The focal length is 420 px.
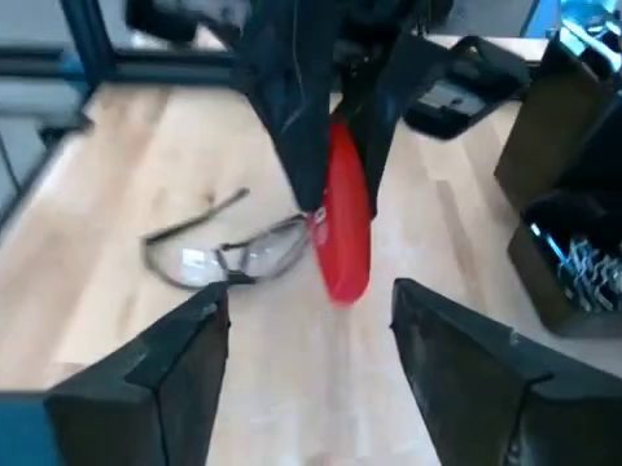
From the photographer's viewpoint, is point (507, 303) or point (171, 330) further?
point (507, 303)

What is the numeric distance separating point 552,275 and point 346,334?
0.14m

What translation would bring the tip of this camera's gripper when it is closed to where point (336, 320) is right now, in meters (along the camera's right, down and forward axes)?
(0.019, 0.049, 0.215)

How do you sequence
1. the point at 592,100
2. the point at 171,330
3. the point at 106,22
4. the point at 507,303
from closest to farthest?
the point at 171,330
the point at 592,100
the point at 507,303
the point at 106,22

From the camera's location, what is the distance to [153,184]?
0.41 meters

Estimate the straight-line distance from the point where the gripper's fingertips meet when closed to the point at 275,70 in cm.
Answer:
10.5

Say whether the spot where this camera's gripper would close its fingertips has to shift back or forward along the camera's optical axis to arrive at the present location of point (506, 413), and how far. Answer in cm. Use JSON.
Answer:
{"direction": "back", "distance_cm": 4.4}

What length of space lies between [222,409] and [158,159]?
10.84 inches

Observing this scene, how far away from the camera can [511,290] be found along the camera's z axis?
354 millimetres

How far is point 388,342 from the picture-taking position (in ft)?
1.04

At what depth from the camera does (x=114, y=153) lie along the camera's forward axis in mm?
438

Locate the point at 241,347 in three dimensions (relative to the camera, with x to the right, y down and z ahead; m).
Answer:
(-0.051, 0.083, 0.303)

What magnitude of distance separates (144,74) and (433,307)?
545 mm

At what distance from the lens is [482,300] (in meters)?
0.35

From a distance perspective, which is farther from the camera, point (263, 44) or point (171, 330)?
point (263, 44)

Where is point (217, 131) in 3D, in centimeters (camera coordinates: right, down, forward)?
(-10.9, -11.7, 47.4)

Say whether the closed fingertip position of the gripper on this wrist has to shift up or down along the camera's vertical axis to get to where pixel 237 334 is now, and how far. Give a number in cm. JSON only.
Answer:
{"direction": "down", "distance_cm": 5.8}

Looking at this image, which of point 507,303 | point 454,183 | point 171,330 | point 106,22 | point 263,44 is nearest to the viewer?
point 171,330

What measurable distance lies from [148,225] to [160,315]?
0.321 feet

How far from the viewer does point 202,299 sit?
0.297 ft

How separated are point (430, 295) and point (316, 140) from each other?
0.246 feet

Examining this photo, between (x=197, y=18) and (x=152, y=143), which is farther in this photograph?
(x=152, y=143)

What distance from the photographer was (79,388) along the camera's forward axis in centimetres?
5.3

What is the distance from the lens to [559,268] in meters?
0.30

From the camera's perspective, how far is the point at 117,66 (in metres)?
0.53

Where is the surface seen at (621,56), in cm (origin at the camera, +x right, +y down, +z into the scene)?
(19.2, -11.0, 28.0)

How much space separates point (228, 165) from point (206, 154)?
3.1 centimetres
